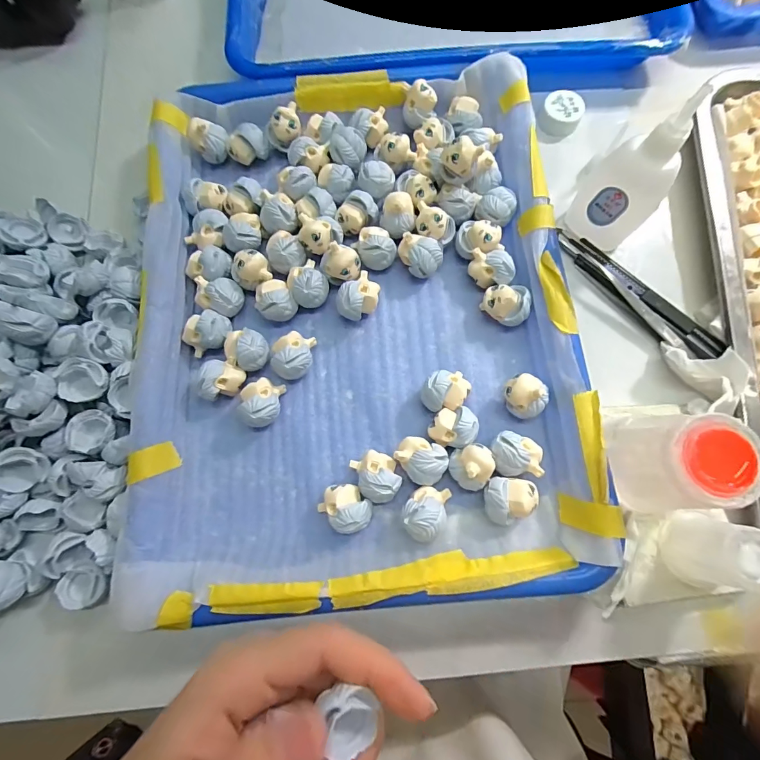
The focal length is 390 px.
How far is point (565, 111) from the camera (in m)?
0.279
